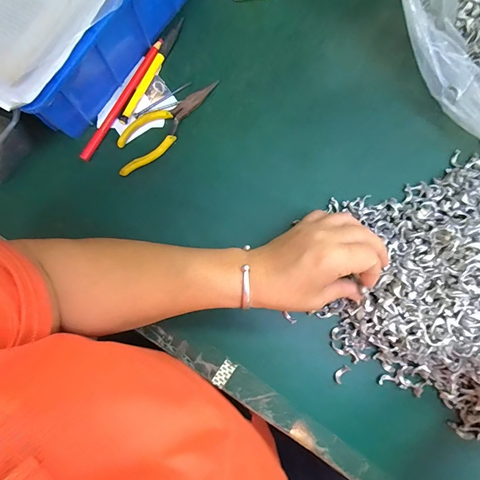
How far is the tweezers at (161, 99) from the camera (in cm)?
36.0
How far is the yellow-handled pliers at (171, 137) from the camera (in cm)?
35.4
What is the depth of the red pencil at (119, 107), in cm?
35.6
